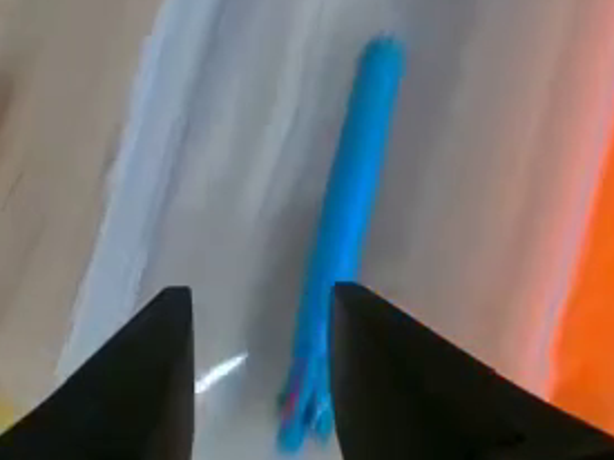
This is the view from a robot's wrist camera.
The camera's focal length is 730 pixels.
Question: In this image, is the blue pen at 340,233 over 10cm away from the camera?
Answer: yes

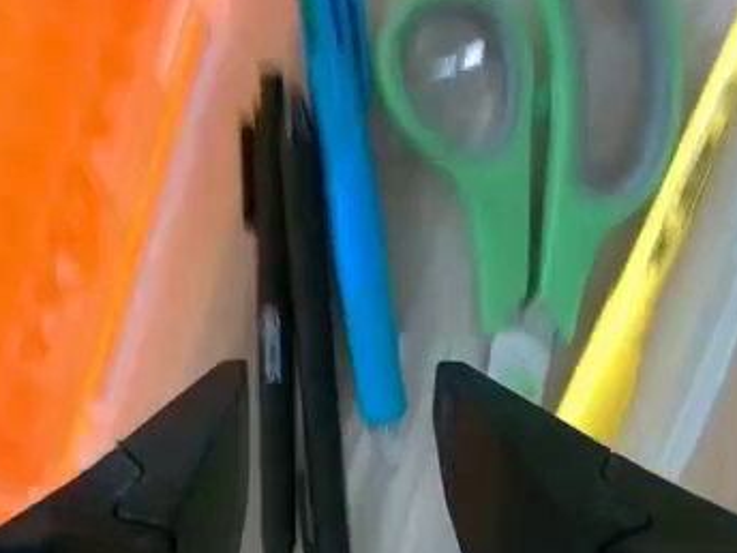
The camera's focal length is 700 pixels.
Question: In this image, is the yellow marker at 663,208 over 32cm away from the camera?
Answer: no

